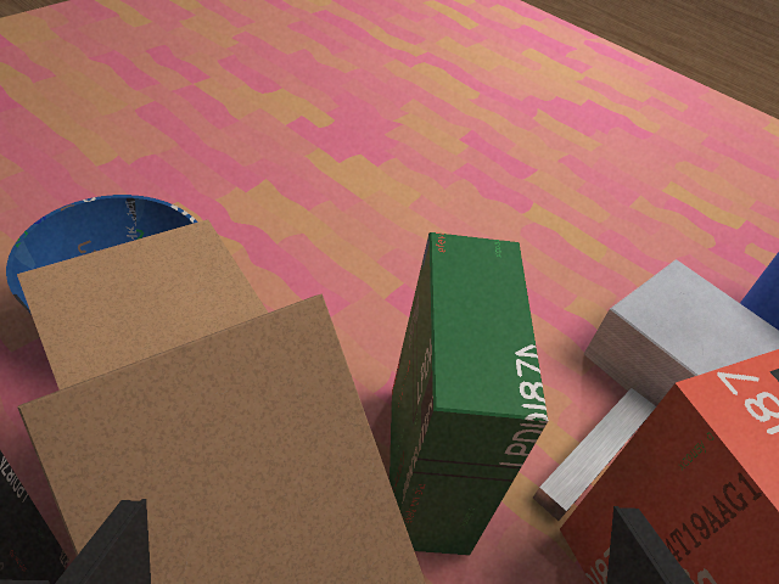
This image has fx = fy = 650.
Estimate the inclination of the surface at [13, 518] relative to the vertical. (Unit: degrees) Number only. 0
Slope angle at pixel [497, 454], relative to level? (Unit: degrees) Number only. 90
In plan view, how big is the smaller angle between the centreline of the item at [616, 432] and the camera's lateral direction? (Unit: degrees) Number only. 45
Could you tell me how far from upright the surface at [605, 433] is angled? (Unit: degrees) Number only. 90
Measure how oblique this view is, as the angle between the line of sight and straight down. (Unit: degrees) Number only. 43
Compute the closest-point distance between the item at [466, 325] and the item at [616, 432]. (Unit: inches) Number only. 1.3
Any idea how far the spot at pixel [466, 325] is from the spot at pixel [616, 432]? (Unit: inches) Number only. 5.7
